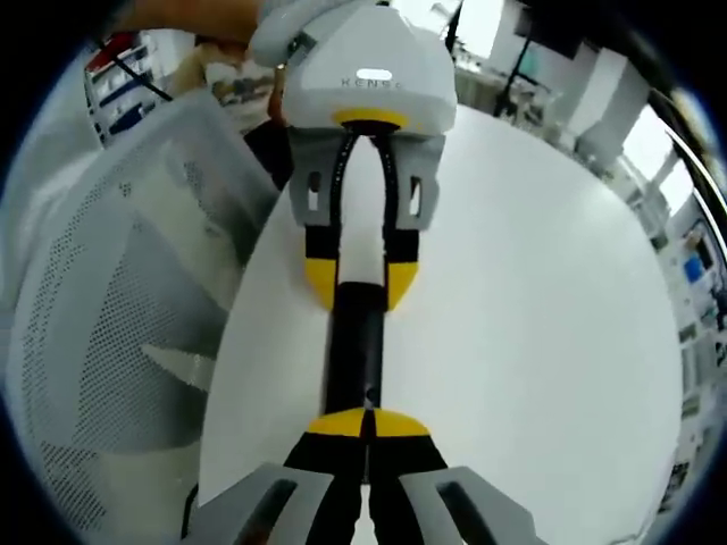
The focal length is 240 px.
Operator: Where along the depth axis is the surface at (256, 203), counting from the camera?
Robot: About 9.3 inches
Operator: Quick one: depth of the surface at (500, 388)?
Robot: About 6.9 inches
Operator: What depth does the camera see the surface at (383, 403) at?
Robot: About 6.5 inches
